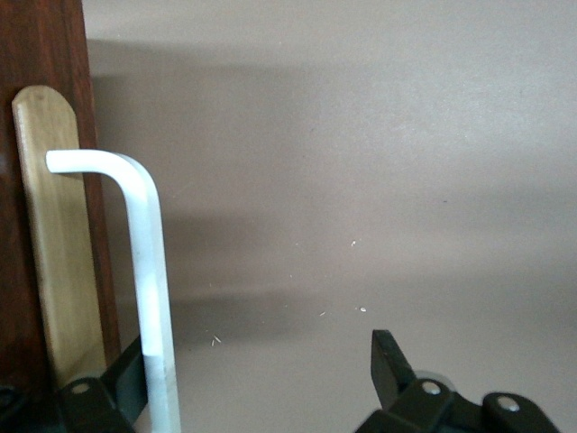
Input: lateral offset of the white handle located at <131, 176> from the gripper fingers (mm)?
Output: left by 44 mm
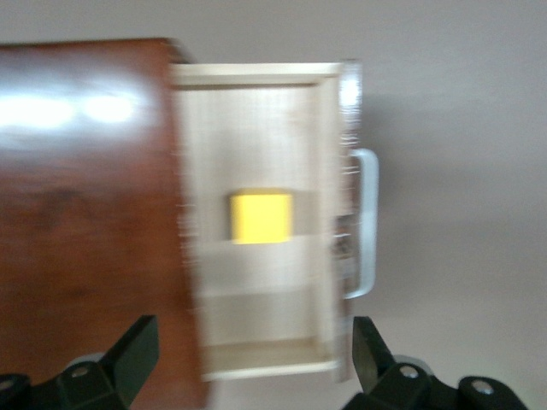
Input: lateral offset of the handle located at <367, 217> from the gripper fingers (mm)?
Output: right by 150 mm
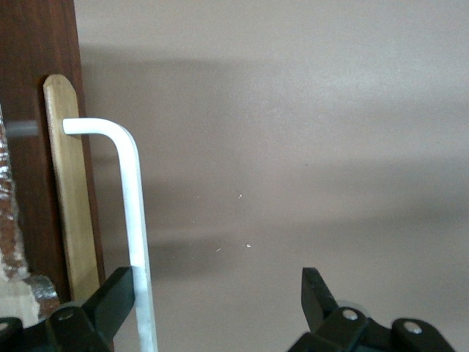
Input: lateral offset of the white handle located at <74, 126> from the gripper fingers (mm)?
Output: left by 70 mm
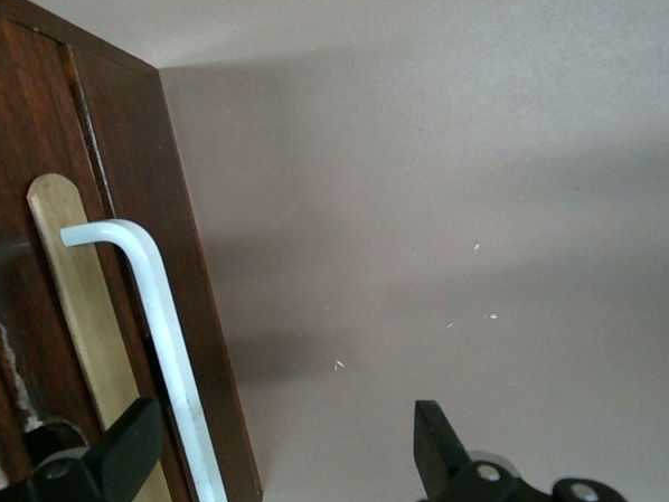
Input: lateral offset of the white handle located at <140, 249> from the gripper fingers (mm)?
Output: left by 56 mm
